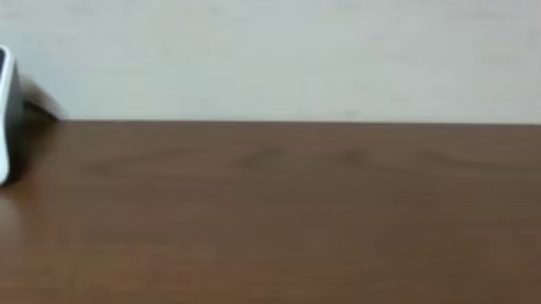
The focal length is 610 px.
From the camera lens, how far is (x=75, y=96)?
1.973ft

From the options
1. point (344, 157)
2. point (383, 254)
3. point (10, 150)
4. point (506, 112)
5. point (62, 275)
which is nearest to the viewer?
point (62, 275)

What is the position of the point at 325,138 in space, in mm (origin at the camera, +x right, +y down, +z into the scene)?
(51, -11, 588)

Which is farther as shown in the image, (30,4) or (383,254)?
(30,4)

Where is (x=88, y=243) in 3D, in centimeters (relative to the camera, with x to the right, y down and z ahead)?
(-12.7, 6.4, 41.1)

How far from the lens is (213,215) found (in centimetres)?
45.3

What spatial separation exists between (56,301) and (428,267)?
239 millimetres

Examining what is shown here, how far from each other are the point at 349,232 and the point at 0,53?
32.9cm

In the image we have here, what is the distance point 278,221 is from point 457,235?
0.129 meters

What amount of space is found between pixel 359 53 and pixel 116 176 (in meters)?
0.257

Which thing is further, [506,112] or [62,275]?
[506,112]

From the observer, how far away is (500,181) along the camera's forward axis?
0.522 m

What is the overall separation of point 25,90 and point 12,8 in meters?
0.080

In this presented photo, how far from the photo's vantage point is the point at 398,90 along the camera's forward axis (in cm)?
61.1

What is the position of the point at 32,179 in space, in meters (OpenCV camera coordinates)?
(-0.198, 0.023, 0.490)

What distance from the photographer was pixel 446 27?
58.6 cm

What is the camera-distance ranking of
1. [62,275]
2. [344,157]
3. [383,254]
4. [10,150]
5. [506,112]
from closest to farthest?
[62,275] < [383,254] < [10,150] < [344,157] < [506,112]

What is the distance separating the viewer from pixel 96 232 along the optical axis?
424 millimetres

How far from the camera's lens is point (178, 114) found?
2.013ft

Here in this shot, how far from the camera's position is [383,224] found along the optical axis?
450mm

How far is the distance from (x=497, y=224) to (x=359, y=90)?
207mm

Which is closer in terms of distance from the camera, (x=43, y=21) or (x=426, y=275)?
(x=426, y=275)

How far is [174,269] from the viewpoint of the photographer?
0.389 metres
